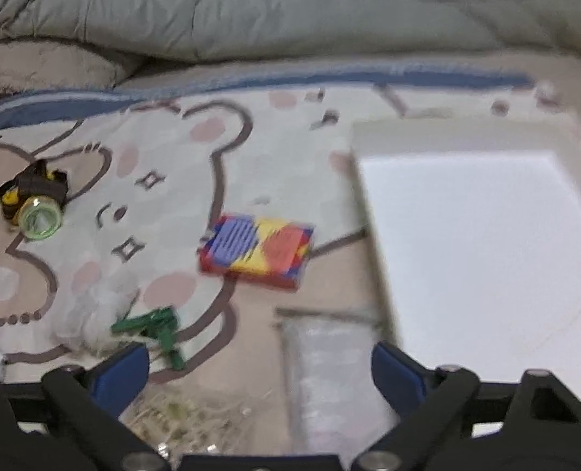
Comparing the surface at (201, 276) with the surface at (191, 200), the nearer to the camera is the surface at (201, 276).
As far as I can tell, the surface at (158, 190) is 17 inches from the camera.
Relative to the camera, the surface at (248, 140) sits at a depth of 18 inches.
Comparing the surface at (12, 365) and the surface at (502, 128), the smaller distance from the camera belongs to the surface at (12, 365).
The depth of the surface at (485, 128) is 16 inches.
